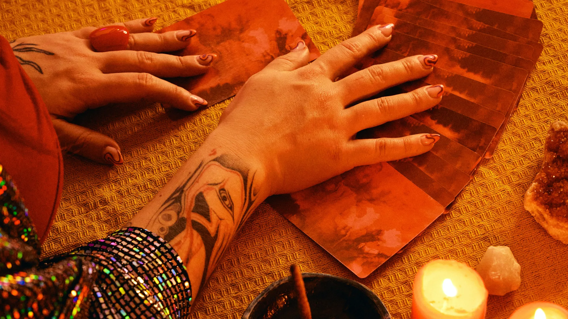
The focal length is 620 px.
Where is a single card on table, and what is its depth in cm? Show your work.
Location: (361, 214)
Edge pixels: (277, 210), (442, 212)
Size in the image = √((442 - 277)² + (212 - 210)²) = 165 px
True size ≈ 12.7 cm
Distance from the camera = focal length · true size / size in the image = 620 · 12.7 / 165 = 47.7 cm
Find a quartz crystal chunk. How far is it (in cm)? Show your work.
Location: (500, 270)
Edge pixels: (493, 246), (505, 293)
Size in the image = √((505 - 493)² + (293 - 246)²) = 49 px
True size ≈ 3.4 cm
Distance from the camera = focal length · true size / size in the image = 620 · 3.4 / 49 = 43.0 cm
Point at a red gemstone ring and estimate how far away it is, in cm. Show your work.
Location: (109, 38)
Edge pixels: (90, 41), (127, 36)
Size in the image = √((127 - 90)² + (41 - 36)²) = 37 px
True size ≈ 3.3 cm
Distance from the camera = focal length · true size / size in the image = 620 · 3.3 / 37 = 55.3 cm
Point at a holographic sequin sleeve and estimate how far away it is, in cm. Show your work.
Location: (137, 276)
Edge pixels: (79, 247), (190, 304)
Size in the image = √((190 - 79)² + (304 - 247)²) = 125 px
True size ≈ 8.0 cm
Distance from the camera = focal length · true size / size in the image = 620 · 8.0 / 125 = 39.7 cm
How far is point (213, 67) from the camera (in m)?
0.552
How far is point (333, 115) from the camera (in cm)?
48.5
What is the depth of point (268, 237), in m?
0.481
